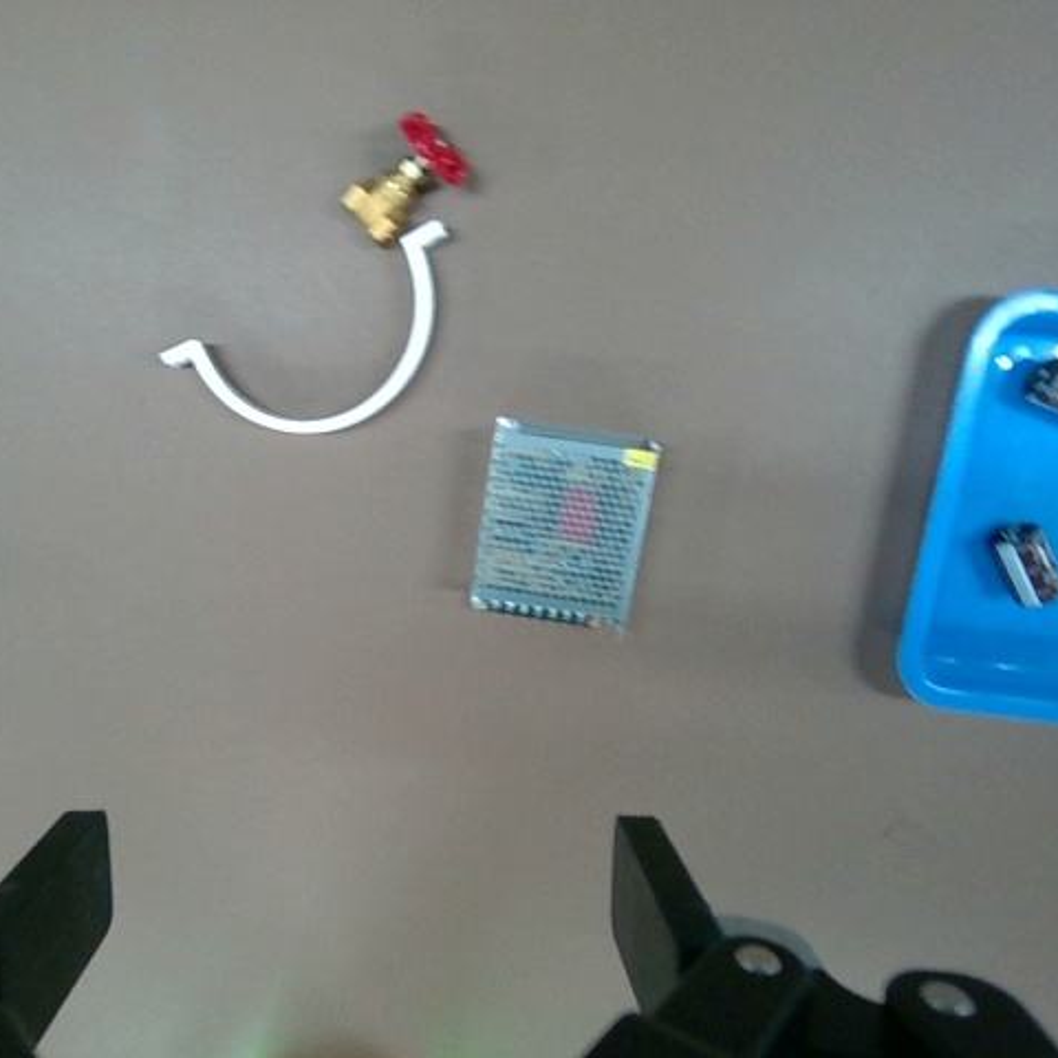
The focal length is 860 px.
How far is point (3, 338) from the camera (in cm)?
58.0
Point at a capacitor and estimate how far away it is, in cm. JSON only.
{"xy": [1026, 565], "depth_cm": 53.1}
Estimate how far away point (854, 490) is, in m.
0.557
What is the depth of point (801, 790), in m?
0.603
